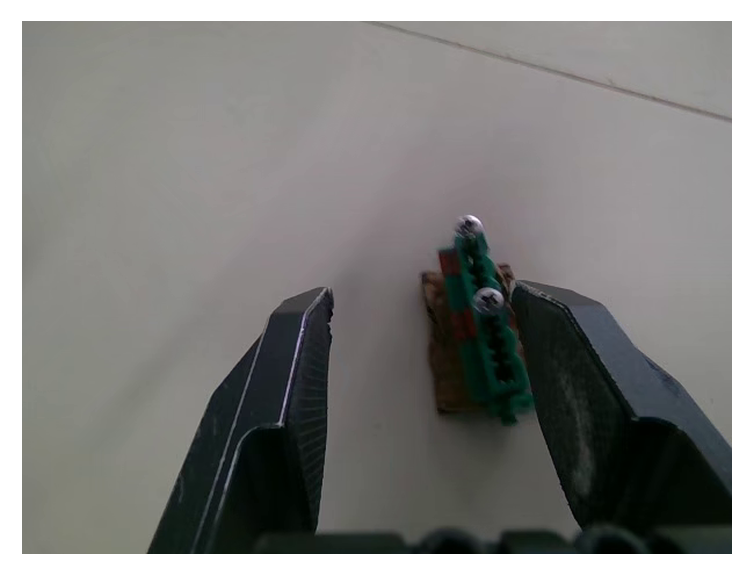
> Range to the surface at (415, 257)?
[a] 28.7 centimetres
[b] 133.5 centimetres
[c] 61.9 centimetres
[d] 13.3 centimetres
[d] 13.3 centimetres
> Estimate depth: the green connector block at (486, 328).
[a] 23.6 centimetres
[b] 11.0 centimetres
[b] 11.0 centimetres
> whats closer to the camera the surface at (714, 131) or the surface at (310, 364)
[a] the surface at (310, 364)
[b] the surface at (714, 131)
[a] the surface at (310, 364)
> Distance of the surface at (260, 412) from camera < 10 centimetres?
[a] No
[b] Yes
[b] Yes
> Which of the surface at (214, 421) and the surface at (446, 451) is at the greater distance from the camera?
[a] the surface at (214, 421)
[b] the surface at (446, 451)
[b] the surface at (446, 451)
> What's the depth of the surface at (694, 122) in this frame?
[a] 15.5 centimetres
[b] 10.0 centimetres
[a] 15.5 centimetres
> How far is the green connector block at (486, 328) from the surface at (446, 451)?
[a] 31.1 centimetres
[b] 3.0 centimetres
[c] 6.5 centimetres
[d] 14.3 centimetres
[b] 3.0 centimetres
